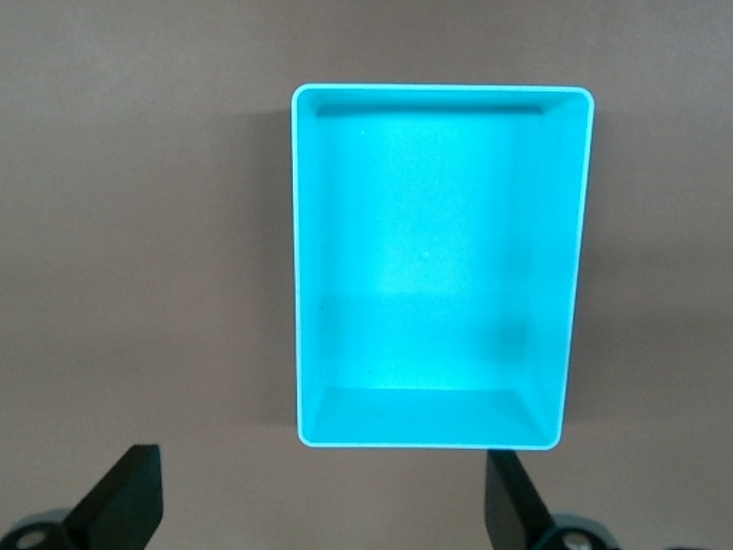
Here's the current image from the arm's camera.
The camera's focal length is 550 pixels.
the surface at column 182, row 207 observed depth:
54.3 cm.
Euclidean distance the surface at column 400, row 75 to the surface at column 215, row 69:
17.4 cm.
lens-to-empty bin near column 440, row 90 distance:
43.2 cm.
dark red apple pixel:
Dark red apple not found.
